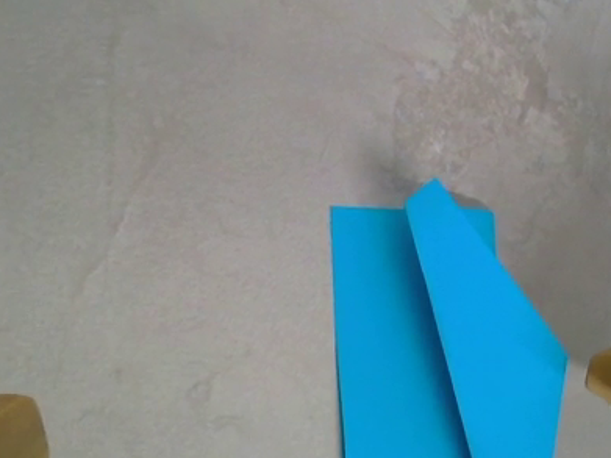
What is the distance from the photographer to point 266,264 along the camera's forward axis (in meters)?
0.218

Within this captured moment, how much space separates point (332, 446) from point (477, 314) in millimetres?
76

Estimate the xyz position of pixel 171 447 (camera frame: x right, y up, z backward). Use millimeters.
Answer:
(-41, -67, -192)

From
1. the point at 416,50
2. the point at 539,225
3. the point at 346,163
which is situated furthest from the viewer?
the point at 539,225

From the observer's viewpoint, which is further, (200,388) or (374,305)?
(374,305)

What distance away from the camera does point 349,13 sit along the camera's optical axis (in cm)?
25.1

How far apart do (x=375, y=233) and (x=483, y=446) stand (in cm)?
9.9

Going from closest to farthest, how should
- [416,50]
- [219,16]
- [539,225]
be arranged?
[219,16] < [416,50] < [539,225]

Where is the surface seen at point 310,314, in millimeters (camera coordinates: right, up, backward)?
(2, -31, -227)

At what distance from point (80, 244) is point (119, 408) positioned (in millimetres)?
50

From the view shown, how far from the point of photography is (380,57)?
260 mm

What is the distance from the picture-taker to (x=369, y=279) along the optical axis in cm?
24.5

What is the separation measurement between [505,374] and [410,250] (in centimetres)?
6.3

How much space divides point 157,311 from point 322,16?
5.24 inches

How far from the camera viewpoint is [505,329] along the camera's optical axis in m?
0.244

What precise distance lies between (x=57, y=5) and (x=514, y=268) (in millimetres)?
234

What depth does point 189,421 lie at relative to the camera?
0.645ft

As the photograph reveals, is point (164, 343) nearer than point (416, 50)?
Yes

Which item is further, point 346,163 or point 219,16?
point 346,163

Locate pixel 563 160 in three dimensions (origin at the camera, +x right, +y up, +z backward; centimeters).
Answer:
(14.7, 3.9, -33.9)

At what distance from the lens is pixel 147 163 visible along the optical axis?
0.639 feet

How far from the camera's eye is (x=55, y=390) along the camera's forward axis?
0.174 m

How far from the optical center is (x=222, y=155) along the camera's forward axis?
0.691 feet
